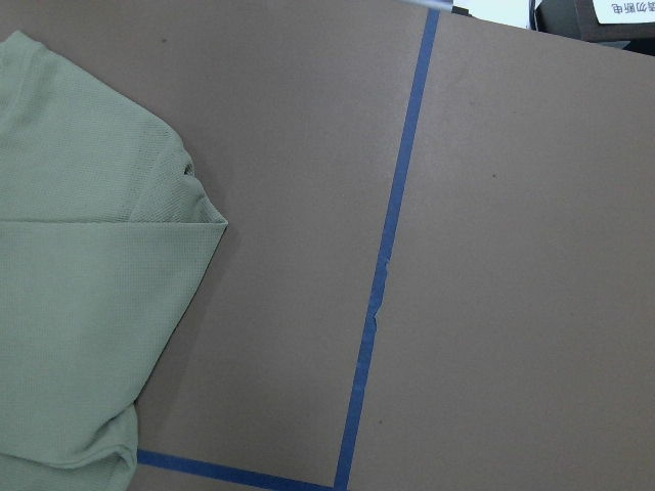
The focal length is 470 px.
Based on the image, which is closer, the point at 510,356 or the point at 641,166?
the point at 510,356

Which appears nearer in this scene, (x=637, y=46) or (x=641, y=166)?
(x=641, y=166)

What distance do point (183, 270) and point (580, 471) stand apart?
1.117 ft

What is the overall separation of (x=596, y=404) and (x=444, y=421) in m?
0.12

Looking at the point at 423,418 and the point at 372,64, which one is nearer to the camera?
the point at 423,418

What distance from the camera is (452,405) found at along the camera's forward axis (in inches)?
14.22

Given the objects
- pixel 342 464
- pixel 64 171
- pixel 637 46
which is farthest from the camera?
pixel 637 46

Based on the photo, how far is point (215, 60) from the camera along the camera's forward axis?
394 mm

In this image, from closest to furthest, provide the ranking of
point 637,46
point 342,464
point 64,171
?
point 342,464, point 64,171, point 637,46

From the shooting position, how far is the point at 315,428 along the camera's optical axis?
35.4 cm

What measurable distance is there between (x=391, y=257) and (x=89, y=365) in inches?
9.48

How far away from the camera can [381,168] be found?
1.269 feet

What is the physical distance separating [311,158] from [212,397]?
0.661 ft

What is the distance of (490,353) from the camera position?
1.209ft

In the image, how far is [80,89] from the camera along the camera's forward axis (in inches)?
15.14

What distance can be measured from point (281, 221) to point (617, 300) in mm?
277

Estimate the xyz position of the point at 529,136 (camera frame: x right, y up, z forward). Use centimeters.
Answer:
(16.8, 9.0, 39.6)

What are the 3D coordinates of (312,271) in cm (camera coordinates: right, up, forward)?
(-1.3, -2.2, 37.2)

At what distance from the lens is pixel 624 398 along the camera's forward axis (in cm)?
36.8

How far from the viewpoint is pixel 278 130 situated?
38.8 cm

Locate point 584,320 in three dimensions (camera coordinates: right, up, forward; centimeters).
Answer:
(20.4, -6.1, 37.6)

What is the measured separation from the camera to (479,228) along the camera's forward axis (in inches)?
15.08
